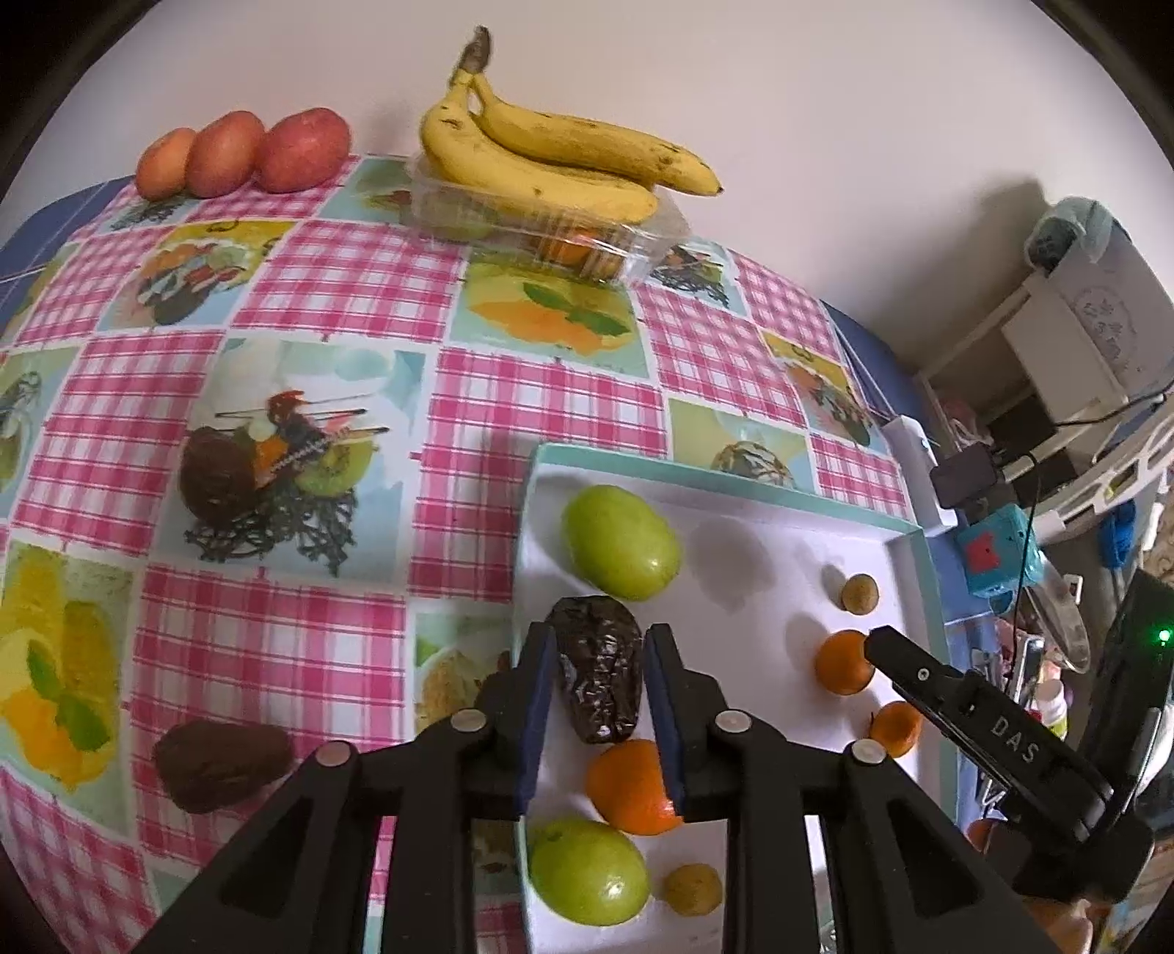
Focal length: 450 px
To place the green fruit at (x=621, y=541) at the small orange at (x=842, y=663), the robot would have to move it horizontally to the right in the image.
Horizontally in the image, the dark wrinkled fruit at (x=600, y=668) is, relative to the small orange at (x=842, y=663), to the left.
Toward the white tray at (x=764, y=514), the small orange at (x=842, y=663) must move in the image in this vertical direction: up.
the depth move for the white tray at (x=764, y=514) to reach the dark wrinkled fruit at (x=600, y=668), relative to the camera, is closer
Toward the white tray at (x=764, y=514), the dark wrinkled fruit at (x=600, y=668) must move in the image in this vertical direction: up.
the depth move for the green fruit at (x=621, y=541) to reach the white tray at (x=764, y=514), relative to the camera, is farther
